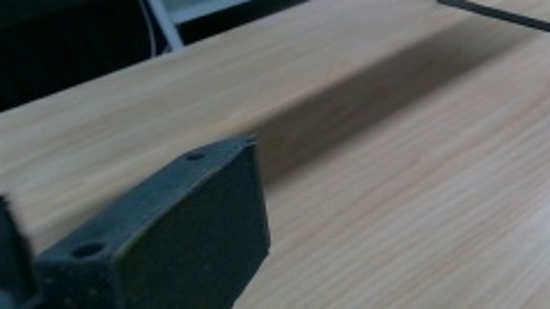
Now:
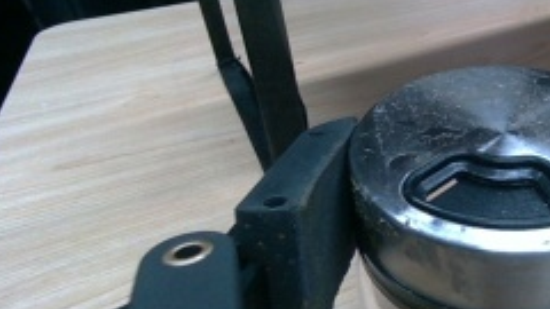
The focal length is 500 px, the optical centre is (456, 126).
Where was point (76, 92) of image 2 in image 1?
out of view
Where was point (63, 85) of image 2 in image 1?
out of view
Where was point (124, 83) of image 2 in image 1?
out of view
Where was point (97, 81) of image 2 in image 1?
out of view
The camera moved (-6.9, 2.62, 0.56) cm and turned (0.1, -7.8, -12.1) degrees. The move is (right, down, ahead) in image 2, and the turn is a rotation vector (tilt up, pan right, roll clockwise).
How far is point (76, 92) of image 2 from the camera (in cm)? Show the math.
Match in image 1: out of view, so can't triangulate
Estimated depth ≈ 23.9 cm
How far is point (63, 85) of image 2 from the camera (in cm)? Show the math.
Match in image 1: out of view, so can't triangulate
Estimated depth ≈ 24.6 cm
